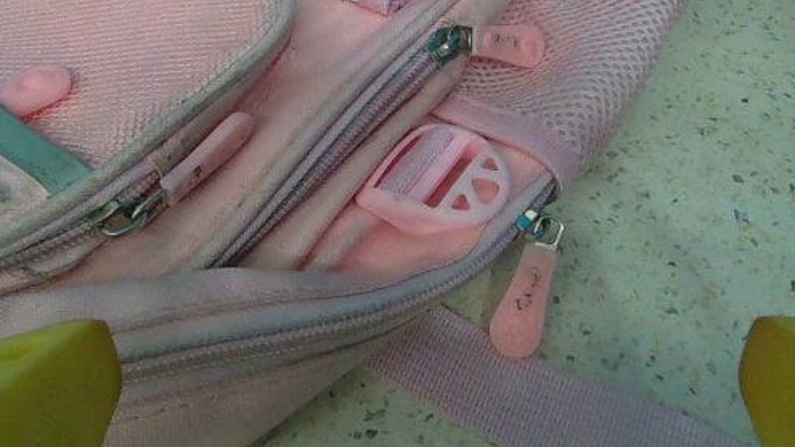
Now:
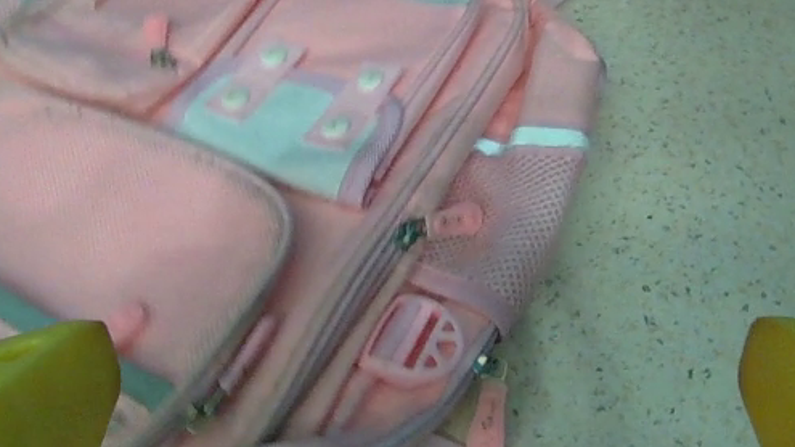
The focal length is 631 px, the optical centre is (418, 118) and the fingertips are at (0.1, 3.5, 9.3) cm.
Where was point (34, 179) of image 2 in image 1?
out of view
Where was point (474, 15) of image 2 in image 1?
out of view
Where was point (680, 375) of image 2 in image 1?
[779, 285]
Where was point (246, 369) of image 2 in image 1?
[202, 173]
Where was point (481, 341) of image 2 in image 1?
[531, 191]
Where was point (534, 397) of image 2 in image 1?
[582, 285]
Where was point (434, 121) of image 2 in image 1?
out of view
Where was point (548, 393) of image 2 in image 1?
[602, 282]
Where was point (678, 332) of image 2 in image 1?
[778, 234]
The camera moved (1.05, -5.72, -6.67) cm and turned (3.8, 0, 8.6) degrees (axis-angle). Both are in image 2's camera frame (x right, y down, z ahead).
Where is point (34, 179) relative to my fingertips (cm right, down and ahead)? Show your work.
Same point in image 1: out of view, so can't triangulate
Depth by eye ≈ 28.0 cm
Right of the camera ≈ -17.2 cm
Down from the camera ≈ 2.7 cm
From the fingertips = (right, down, depth) - fingertips = (-17.2, 2.7, 28.0) - (0.1, 3.5, 9.3) = (-17.3, -0.8, 18.7) cm
Between the fingers? no
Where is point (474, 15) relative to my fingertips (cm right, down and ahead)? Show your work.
Same point in image 1: out of view, so can't triangulate
Depth by eye ≈ 33.4 cm
Right of the camera = (x - centre x) × depth / focal length = (474 - 418) × 33.4 / 631 = 3.0 cm
Down from the camera = (y - centre y) × depth / focal length = (15 - 118) × 33.4 / 631 = -5.5 cm
From the fingertips = (right, down, depth) - fingertips = (3.0, -5.5, 33.4) - (0.1, 3.5, 9.3) = (2.9, -9.0, 24.1) cm
Between the fingers? no
